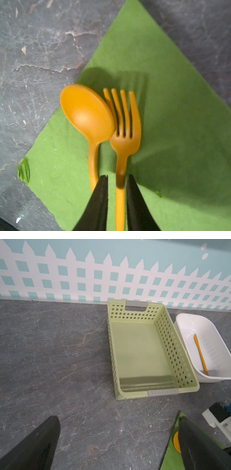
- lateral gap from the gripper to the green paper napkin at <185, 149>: 4.3 centimetres right
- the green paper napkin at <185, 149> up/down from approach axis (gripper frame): 3.2 centimetres up
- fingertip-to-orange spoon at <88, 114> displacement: 1.8 centimetres left, 4.6 centimetres up, 1.6 centimetres forward
